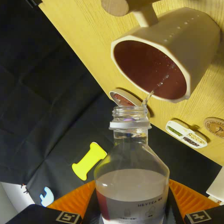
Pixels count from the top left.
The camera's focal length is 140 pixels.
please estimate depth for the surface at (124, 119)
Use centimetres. 10.3 centimetres
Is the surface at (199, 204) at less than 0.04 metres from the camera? Nope
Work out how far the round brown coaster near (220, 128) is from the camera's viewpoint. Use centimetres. 27.6 centimetres
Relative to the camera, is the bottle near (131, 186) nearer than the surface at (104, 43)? Yep
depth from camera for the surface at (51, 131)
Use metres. 1.092 metres
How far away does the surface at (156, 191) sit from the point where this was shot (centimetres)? 8.1 centimetres
